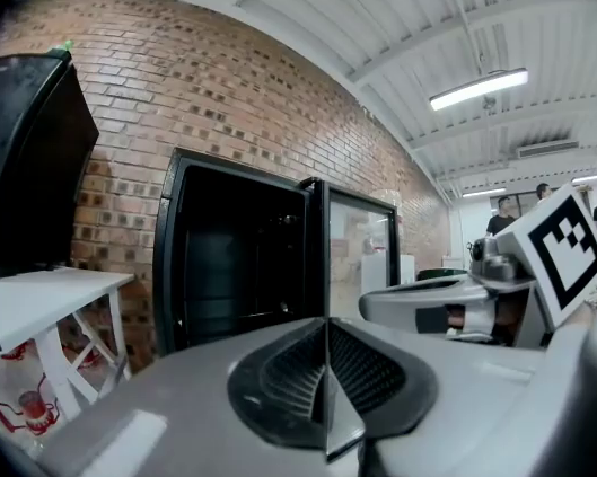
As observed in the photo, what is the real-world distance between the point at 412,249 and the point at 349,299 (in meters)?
1.936

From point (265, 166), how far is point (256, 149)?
9.9 cm

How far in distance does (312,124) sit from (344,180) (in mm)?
462

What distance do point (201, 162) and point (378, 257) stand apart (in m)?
0.606

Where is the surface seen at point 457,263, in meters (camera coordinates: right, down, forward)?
(3.777, 0.614, 3.047)

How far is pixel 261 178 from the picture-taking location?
16.27 inches

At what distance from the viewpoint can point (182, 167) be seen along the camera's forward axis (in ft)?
1.027

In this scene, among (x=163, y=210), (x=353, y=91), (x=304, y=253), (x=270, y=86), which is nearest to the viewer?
(x=163, y=210)

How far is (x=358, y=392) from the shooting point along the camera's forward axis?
7.5 cm

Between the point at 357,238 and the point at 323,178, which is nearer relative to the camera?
the point at 357,238

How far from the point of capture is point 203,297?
0.584 m

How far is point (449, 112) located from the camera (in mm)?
1554

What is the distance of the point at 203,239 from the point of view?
0.605 meters

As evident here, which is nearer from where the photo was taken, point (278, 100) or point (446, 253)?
point (278, 100)

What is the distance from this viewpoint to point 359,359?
7.6 cm

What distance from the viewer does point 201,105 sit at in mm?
653

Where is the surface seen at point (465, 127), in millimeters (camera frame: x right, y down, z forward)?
(2513, -1751, 1611)

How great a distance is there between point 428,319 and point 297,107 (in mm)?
1284

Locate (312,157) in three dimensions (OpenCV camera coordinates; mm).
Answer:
(77, -515, 1017)

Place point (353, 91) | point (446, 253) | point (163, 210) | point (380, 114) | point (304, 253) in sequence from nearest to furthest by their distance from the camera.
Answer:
point (163, 210)
point (304, 253)
point (353, 91)
point (380, 114)
point (446, 253)

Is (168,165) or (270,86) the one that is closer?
(168,165)

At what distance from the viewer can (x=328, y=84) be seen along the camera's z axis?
3.891 ft

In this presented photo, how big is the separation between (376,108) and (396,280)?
6.849ft
